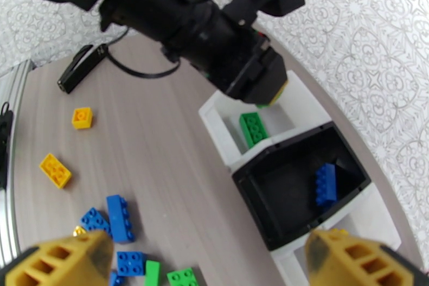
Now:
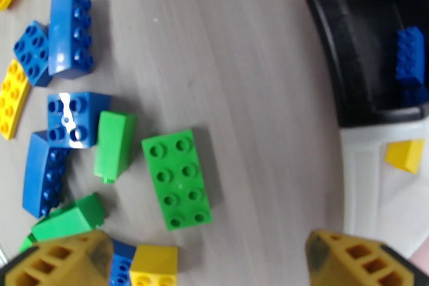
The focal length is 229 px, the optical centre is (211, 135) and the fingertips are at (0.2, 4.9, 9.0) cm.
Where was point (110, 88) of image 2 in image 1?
[146, 250]
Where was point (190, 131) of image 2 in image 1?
[190, 268]
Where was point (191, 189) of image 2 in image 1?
out of view
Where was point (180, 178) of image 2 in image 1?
out of view
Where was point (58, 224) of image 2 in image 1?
out of view
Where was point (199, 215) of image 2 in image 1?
out of view
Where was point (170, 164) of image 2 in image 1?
[182, 282]
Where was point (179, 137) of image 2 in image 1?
[185, 270]
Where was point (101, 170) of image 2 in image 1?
out of view
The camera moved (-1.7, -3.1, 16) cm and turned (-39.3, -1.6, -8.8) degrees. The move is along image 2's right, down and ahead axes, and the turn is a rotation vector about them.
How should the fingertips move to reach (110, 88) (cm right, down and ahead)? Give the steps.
Match in image 1: (146, 250)
Lens distortion: too large to triangulate
Depth ≈ 14.8 cm
Right of the camera ≈ -7.2 cm
Down from the camera ≈ -3.3 cm
Offset = (right, down, depth) - fingertips = (-7.2, -3.3, 14.8) - (0.2, 4.9, 9.0) = (-7.4, -8.2, 5.8) cm
Would the fingertips close on that exact spot? no
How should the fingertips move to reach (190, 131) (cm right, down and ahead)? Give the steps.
Match in image 1: (190, 268)
Lens distortion: too large to triangulate
Depth ≈ 13.8 cm
Right of the camera = (x - centre x) * depth / focal length = (190 - 211) * 13.8 / 229 = -1.3 cm
Down from the camera = (y - centre y) * depth / focal length = (131 - 135) * 13.8 / 229 = -0.2 cm
Offset = (right, down, depth) - fingertips = (-1.3, -0.2, 13.8) - (0.2, 4.9, 9.0) = (-1.5, -5.1, 4.8) cm
Would the fingertips close on that exact spot? no
